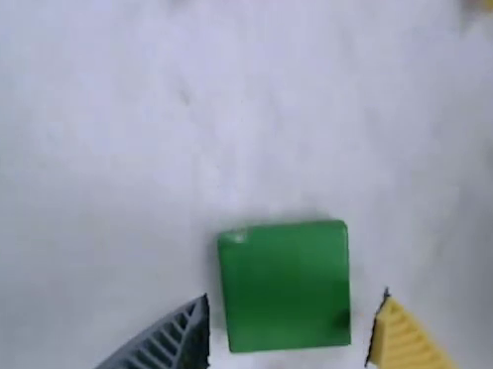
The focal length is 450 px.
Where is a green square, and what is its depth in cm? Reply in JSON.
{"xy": [285, 285], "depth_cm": 12.4}
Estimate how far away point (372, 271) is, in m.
0.13
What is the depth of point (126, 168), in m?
0.12
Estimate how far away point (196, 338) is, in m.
0.11
